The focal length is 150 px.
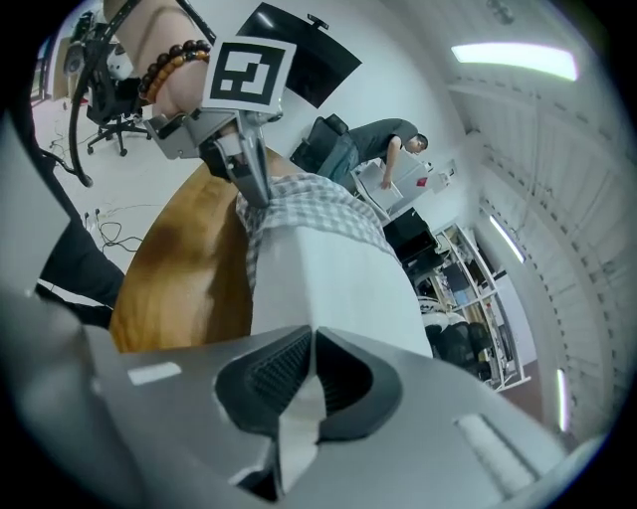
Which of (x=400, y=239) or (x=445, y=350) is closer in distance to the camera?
(x=445, y=350)

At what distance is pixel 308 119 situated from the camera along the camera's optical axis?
4.997ft

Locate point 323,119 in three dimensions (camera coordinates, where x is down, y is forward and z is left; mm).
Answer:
(-1524, 1452, -71)

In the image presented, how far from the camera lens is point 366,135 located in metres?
1.059

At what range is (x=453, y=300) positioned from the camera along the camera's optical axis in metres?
2.032

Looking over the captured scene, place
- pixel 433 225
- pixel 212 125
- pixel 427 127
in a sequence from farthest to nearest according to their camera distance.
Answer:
pixel 433 225 > pixel 427 127 > pixel 212 125

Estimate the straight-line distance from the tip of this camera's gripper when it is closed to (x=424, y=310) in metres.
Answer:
1.407

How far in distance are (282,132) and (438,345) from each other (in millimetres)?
2858

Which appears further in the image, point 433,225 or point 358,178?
point 433,225

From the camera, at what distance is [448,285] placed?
2368 mm

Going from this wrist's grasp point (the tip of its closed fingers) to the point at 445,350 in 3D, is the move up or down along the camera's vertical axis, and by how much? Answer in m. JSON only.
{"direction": "down", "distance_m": 0.811}

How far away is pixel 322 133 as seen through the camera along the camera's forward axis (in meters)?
1.549

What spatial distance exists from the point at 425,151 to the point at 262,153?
2.581m

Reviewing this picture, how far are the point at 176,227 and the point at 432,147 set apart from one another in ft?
9.191

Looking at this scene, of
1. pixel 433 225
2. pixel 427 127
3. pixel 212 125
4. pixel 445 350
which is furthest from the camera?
pixel 433 225

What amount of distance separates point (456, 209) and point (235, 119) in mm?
3961

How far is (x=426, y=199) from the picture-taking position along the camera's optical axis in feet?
7.531

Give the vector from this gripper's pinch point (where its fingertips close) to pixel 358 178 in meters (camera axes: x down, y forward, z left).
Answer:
(-0.825, 1.412, -0.447)

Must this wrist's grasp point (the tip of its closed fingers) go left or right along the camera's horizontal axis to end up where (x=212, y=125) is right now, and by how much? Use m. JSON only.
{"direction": "left", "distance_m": 0.093}

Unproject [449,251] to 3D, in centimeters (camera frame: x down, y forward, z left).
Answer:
(1.4, 167.0, -176.9)

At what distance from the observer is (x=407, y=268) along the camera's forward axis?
2.080 m

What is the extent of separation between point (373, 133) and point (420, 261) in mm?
1770

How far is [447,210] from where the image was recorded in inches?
100.19

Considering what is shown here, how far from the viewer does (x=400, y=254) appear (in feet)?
5.475

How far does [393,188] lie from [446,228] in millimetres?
2839

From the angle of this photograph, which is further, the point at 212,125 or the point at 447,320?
the point at 447,320

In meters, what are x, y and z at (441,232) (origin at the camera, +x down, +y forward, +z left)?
(-0.424, 3.004, -2.922)
